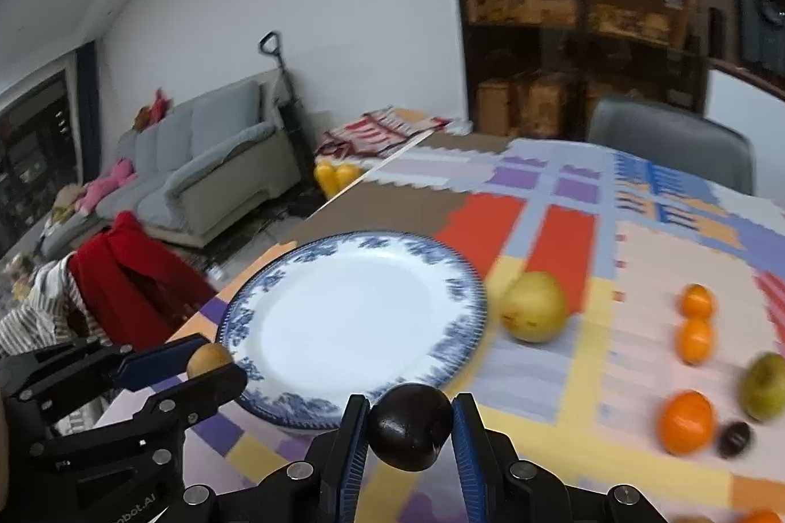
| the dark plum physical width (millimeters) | 26 |
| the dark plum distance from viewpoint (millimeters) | 104 |
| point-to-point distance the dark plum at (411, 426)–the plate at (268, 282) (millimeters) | 250 |
